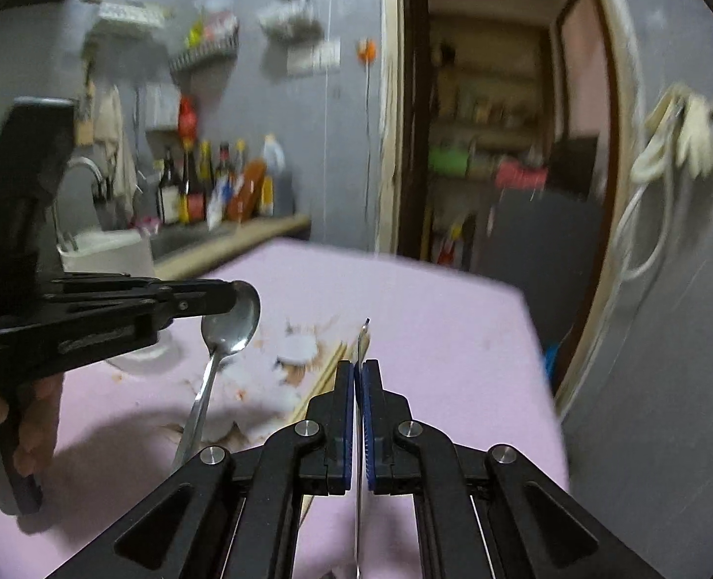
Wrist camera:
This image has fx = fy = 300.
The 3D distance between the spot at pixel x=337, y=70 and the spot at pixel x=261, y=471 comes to 93 centimeters.
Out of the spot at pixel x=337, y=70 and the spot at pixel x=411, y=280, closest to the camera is the spot at pixel x=411, y=280.
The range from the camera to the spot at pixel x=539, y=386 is 24 centimeters.
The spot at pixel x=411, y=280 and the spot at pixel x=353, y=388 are 36 centimeters apart.
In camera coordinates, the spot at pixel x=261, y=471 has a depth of 6 centimeters.
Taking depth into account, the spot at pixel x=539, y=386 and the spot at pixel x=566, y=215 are 105 centimeters apart.
